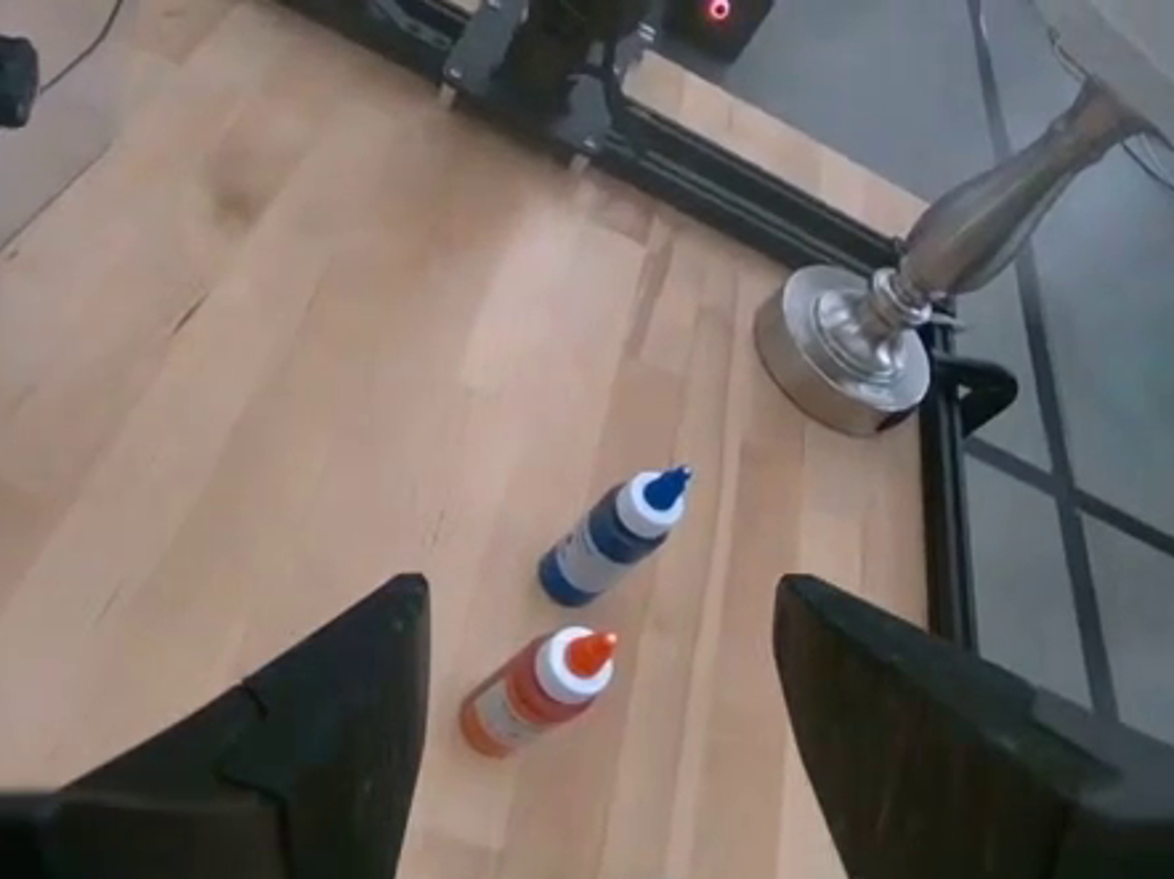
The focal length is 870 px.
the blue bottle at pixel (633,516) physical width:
0.03 m
